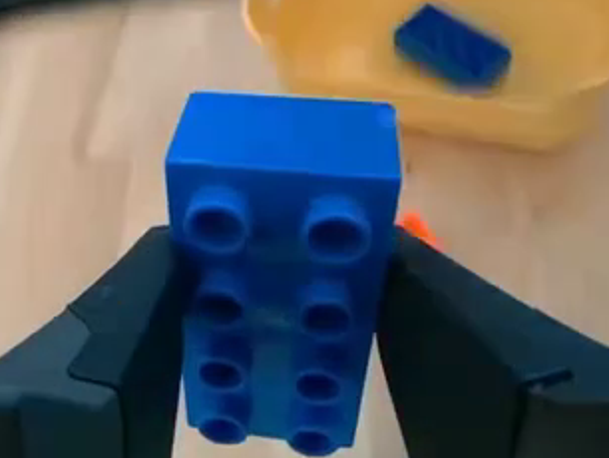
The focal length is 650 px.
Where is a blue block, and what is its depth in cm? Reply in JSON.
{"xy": [281, 162], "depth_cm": 8.8}
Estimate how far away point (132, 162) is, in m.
0.427
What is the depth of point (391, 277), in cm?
9.2
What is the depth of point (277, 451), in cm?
30.7
